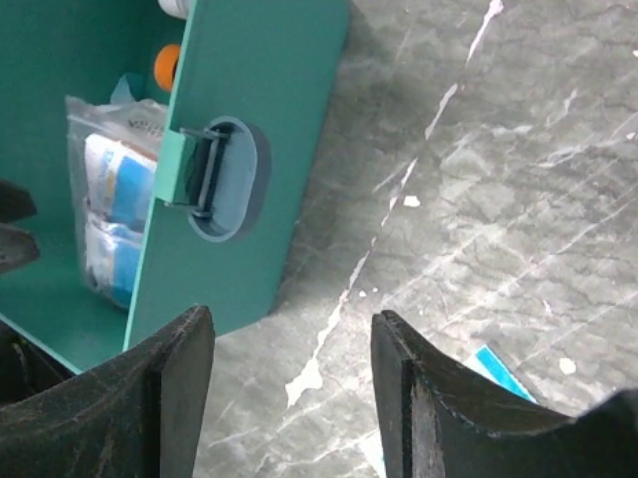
Q1. Check whether pixel <193, 124> lies at a greater depth than pixel <459, 123>.
A1. Nope

Q2. Check whether pixel <354, 445> lies at a greater depth than pixel <517, 101>.
A2. Yep

Q3. Check whether pixel <489, 142> lies at a greater depth than pixel <79, 261>.
A3. Nope

Q4. From this vantage point, how far off is pixel <449, 192>? A rough figure will do.
A4. 0.28 m

Q5. Pixel <354, 445> to pixel <79, 261>, how far? A rough figure will do.
A5. 0.20 m

